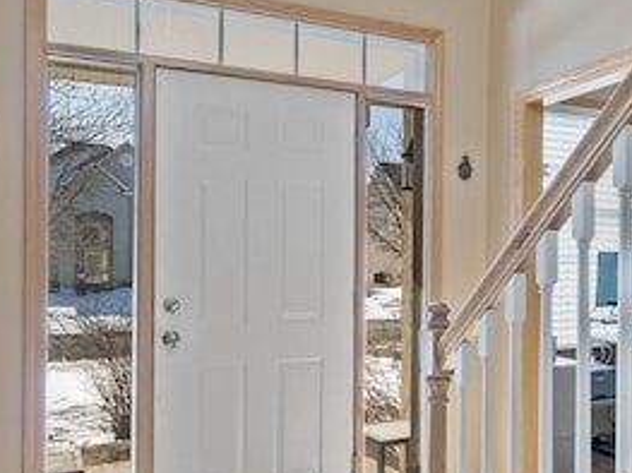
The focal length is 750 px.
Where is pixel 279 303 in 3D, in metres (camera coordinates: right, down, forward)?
(-0.15, 0.30, 3.28)

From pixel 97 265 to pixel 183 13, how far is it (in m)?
1.09

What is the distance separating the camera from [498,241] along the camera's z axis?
355 centimetres

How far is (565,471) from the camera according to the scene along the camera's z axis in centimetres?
363

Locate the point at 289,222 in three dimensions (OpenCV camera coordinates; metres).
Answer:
(-0.11, -0.06, 3.31)

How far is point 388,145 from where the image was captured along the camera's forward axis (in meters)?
3.54

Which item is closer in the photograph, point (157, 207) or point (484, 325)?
point (484, 325)

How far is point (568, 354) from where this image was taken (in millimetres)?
4360

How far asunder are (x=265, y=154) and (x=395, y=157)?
0.65 meters

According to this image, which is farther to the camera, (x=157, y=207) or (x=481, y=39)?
(x=481, y=39)

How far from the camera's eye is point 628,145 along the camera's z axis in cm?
120

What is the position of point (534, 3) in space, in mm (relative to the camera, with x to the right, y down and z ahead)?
(999, -1051, 3393)

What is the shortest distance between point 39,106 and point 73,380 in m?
1.06

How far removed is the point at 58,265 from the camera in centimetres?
301

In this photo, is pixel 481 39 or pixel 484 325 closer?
pixel 484 325

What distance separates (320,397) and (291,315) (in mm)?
395

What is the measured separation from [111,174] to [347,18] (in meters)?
1.24

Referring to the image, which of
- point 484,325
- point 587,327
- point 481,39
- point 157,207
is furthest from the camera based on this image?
point 481,39

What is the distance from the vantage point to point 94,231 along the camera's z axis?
3.07m

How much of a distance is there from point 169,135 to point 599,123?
7.09ft

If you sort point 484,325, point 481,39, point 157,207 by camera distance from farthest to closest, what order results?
point 481,39
point 157,207
point 484,325

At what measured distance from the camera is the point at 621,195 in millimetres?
1219

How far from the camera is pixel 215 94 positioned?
3.20m
